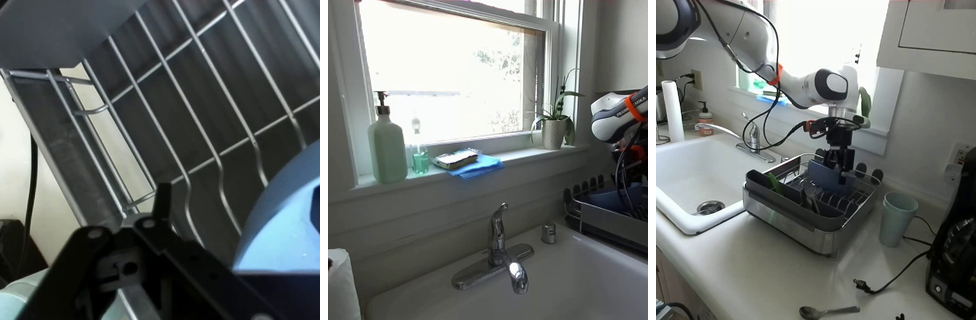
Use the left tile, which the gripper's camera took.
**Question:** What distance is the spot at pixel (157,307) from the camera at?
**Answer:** 0.111 m

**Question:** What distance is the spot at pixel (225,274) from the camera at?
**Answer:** 0.086 m

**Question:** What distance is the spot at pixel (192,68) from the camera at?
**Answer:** 0.250 m

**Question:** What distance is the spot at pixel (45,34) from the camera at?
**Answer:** 0.216 m

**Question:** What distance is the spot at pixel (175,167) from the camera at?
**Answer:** 0.270 m

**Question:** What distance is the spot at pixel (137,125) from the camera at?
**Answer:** 0.280 m

